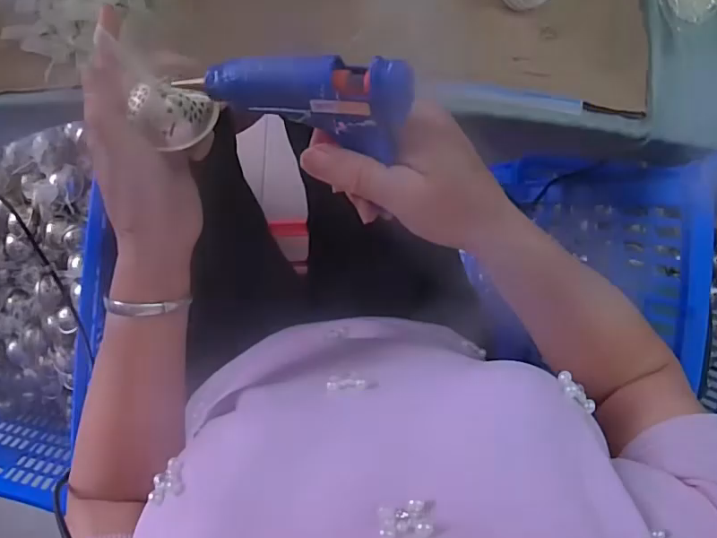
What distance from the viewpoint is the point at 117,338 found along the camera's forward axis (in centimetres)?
31.9

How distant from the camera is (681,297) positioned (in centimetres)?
45.4

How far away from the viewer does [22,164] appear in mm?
727

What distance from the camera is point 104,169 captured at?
0.282 m

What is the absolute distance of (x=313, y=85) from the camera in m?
0.238

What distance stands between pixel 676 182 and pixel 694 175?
3.1 centimetres

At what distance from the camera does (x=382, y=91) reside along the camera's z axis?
23.9cm

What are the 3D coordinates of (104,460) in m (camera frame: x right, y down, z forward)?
(-0.164, 0.128, 0.320)

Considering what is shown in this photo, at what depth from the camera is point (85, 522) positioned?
0.301 m

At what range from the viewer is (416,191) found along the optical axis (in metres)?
0.277

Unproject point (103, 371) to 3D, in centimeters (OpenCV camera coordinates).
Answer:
(-16.2, 6.7, 32.2)

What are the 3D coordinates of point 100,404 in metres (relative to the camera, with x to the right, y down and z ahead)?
(-0.166, 0.089, 0.323)

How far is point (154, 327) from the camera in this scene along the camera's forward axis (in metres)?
0.326
